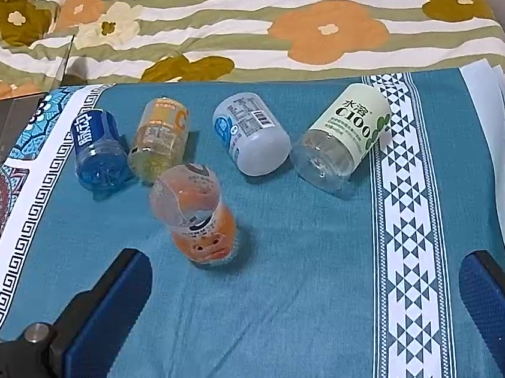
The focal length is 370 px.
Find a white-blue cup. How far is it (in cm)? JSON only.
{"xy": [251, 132], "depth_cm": 35.8}
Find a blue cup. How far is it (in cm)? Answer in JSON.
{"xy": [99, 149], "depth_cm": 35.6}
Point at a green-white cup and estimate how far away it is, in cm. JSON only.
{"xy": [343, 137], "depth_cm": 34.8}
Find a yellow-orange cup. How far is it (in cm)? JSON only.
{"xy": [161, 140], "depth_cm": 36.7}
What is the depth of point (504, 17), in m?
1.066
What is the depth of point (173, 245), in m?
0.346
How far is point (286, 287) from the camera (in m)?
0.316
